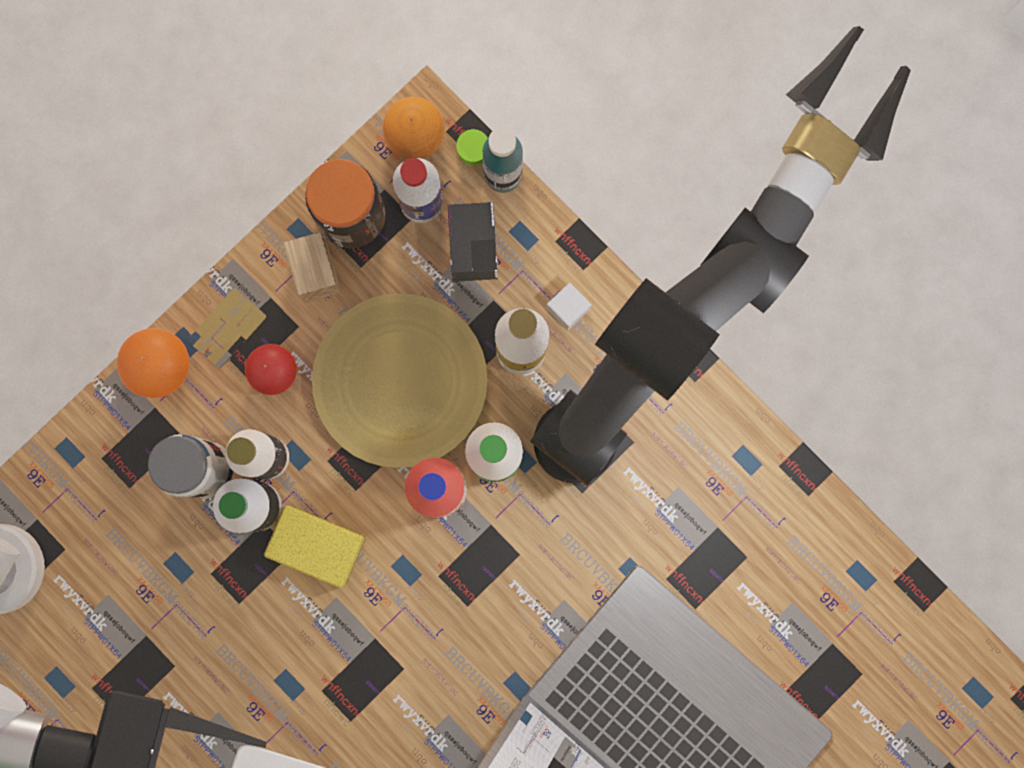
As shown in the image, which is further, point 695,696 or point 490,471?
point 695,696

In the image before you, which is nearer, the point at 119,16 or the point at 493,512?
the point at 493,512

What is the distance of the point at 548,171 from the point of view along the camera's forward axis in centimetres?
247.8

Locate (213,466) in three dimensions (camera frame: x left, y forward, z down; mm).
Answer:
(334, 1503, 92)

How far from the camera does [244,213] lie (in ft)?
8.103

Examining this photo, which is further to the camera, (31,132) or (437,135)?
(31,132)

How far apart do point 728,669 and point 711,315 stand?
55.3 centimetres

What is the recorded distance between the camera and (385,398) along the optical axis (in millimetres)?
1622

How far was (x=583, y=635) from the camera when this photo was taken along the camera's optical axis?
158.7cm

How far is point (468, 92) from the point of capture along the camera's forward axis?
2493mm

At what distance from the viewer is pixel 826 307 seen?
2454 mm

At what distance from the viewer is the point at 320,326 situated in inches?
64.35

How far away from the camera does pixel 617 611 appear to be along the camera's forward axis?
1.589 m

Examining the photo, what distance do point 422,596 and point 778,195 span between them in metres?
0.635

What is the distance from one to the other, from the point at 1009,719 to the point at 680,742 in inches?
15.45

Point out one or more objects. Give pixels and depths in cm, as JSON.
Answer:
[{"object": "bottle", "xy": [418, 190], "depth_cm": 152.7}, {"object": "box", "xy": [472, 241], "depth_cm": 158.4}]

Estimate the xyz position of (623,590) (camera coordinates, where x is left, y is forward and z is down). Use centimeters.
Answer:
(-13.2, 159.2, 24.5)

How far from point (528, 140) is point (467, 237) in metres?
0.945
